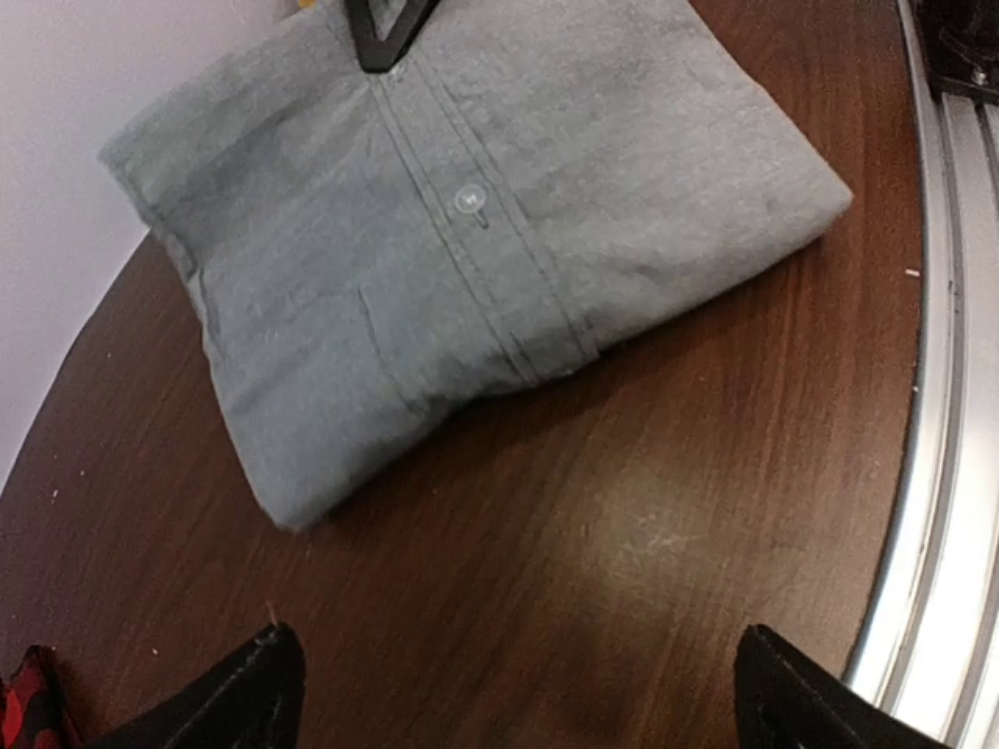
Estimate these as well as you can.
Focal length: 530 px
Distance, please: fingertips to the white button at x=470, y=202.
a) 30.5 centimeters
b) 8.1 centimeters
c) 15.8 centimeters
d) 59.1 centimeters
Answer: c) 15.8 centimeters
How far left or right, up or down, and forward or back must the fingertips move to reach the grey cloth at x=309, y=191?
a) left by 8.7 centimeters; down by 8.1 centimeters; forward by 14.9 centimeters
b) right by 8.7 centimeters; down by 8.1 centimeters; forward by 14.9 centimeters
c) right by 8.7 centimeters; up by 8.1 centimeters; forward by 14.9 centimeters
d) left by 8.7 centimeters; up by 8.1 centimeters; forward by 14.9 centimeters
Answer: d) left by 8.7 centimeters; up by 8.1 centimeters; forward by 14.9 centimeters
